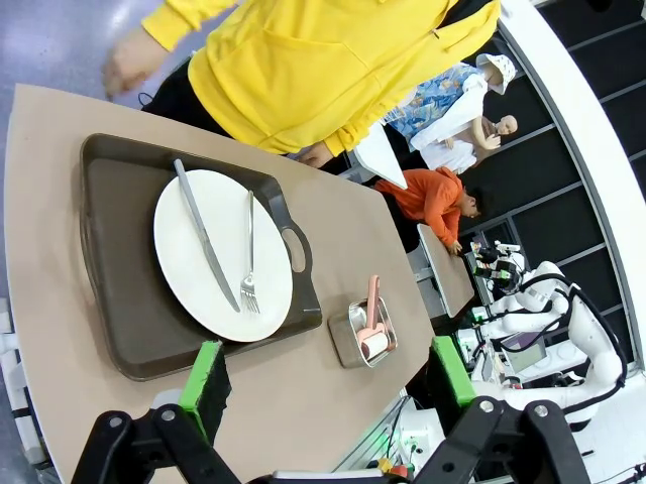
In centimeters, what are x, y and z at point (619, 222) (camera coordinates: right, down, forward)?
(354.6, -30.0, 335.1)

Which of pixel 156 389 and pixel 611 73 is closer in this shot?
pixel 156 389

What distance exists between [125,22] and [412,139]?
1.80 meters

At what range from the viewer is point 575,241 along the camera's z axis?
150.89 inches

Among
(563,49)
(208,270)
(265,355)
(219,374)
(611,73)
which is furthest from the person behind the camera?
(563,49)

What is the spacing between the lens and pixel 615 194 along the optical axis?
3.35 m

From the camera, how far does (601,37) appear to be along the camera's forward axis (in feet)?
10.09

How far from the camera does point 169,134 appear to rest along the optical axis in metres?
0.51

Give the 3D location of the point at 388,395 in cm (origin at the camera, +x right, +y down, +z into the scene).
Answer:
(14.9, 33.6, 77.6)

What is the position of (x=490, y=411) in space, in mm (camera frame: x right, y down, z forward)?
(51, 50, 96)

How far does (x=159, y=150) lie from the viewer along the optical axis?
0.44 meters

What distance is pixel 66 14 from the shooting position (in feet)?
3.94

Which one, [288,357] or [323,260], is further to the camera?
[323,260]

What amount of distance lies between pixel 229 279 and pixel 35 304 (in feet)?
0.88

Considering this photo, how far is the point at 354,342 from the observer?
63.5 centimetres

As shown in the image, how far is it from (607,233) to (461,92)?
316.5 cm

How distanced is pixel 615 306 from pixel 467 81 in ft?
12.29

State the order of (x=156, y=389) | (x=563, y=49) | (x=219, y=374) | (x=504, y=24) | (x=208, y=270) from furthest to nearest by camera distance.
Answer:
(x=504, y=24) > (x=563, y=49) > (x=208, y=270) > (x=156, y=389) > (x=219, y=374)

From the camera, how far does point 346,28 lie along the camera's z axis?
573 mm

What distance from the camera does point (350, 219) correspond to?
973 mm

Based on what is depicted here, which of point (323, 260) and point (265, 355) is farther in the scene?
point (323, 260)

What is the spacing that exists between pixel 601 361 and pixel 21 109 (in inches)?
52.34

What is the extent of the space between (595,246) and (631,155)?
49.11 inches
